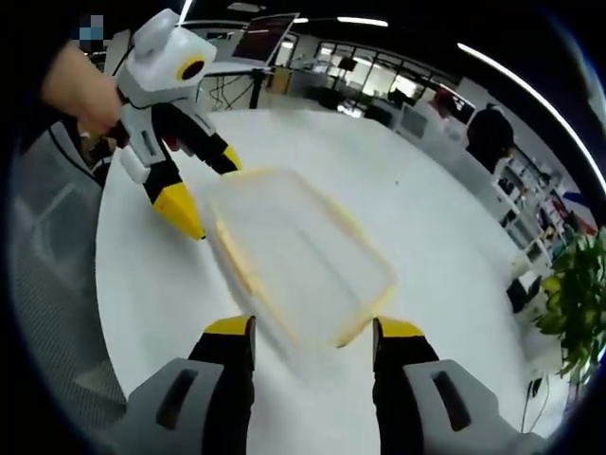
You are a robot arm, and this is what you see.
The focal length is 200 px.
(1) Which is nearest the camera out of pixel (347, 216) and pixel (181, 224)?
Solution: Pixel (181, 224) is nearer the lens.
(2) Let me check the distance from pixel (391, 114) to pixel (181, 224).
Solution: It comes to 489.3 cm.
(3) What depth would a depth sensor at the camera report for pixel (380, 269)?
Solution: It's 24.6 cm away.
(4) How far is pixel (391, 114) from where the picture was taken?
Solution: That's 377.5 cm.
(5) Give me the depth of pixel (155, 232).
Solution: Roughly 18.9 cm from the viewpoint.
